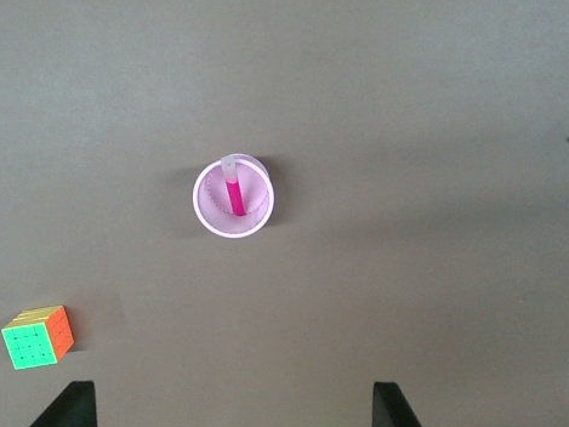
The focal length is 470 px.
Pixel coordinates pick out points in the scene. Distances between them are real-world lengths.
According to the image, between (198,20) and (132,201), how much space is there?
24.4cm

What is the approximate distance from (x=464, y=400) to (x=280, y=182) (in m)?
0.426

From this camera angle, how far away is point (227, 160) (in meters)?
0.525

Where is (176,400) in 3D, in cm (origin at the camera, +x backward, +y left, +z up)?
(-68.2, 16.1, -27.9)

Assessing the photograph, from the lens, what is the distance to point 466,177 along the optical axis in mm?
627

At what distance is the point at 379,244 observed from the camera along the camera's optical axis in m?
0.642

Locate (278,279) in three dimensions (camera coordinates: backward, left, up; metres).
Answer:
(-0.647, 0.009, -0.092)

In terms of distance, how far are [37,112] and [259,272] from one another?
0.356 meters

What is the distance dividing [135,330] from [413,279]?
39.8 cm

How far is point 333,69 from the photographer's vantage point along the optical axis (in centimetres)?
59.3

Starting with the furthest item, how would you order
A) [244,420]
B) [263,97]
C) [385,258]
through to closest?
[244,420], [385,258], [263,97]

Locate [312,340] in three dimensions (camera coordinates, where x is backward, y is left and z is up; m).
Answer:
(-0.667, -0.040, -0.181)

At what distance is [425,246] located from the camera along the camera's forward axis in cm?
64.4

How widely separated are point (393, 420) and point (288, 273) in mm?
525

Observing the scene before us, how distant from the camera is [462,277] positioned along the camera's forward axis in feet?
2.150

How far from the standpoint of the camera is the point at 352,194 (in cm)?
62.7

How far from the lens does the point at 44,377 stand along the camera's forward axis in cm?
66.8

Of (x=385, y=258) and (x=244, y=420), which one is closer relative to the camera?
(x=385, y=258)

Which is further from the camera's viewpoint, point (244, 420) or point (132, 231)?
point (244, 420)

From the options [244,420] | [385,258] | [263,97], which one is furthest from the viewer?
[244,420]

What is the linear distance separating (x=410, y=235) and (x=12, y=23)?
1.880 feet

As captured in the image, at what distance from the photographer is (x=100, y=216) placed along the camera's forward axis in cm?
62.2
